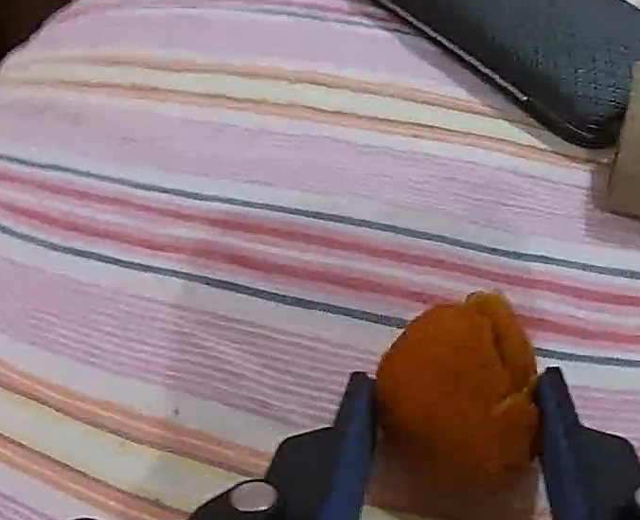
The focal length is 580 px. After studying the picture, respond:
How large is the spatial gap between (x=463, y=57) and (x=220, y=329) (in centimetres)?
13.2

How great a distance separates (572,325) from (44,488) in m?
0.14

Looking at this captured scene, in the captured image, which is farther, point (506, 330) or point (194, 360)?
point (194, 360)

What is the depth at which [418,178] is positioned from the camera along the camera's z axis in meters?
0.17

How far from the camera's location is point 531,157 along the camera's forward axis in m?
0.17

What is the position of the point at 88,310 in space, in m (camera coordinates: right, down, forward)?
(-0.065, 0.014, 0.154)

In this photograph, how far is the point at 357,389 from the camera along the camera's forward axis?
111mm

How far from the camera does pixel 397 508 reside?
0.11 metres

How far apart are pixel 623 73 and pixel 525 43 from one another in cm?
3.7

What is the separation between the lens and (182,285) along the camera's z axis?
0.16 metres

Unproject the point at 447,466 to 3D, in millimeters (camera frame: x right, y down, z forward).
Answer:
(24, 41, 109)

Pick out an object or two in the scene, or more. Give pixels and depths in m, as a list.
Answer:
- black case [521, 27]: 0.198 m
- pink striped bed cover [170, 174]: 0.184 m
- orange peel [461, 397]: 0.104 m

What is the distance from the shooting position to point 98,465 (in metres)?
0.13

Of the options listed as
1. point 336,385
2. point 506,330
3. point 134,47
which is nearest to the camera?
point 506,330

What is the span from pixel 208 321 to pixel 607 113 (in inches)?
5.50

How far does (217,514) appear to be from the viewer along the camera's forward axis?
3.00 inches

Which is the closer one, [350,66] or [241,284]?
[241,284]

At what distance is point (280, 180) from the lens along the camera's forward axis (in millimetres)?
177
